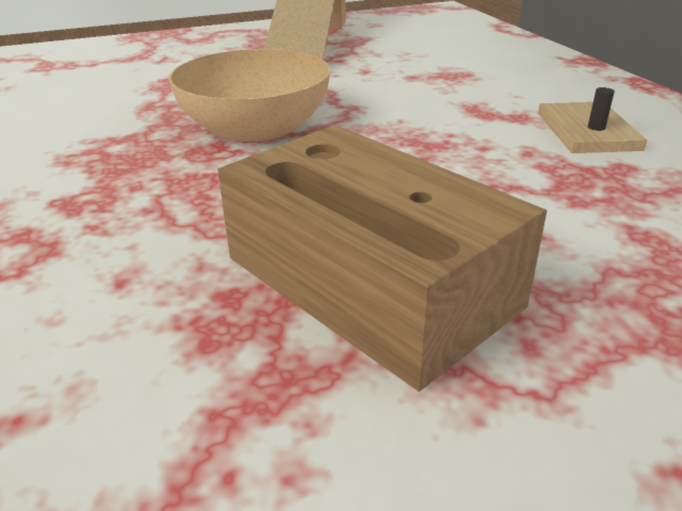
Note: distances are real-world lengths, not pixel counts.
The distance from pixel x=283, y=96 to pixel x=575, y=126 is 23 cm.
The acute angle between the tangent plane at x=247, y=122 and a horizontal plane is 61°.
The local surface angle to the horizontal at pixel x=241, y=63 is 75°.
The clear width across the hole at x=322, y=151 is 2 cm.
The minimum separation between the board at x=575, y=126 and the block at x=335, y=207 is 18 cm.
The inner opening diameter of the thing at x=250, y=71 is 13 cm.
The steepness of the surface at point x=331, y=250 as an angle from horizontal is 90°.
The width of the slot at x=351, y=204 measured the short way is 2 cm.
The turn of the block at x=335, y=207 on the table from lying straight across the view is 47°.
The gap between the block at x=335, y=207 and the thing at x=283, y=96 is 10 cm.
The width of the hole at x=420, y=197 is 1 cm.
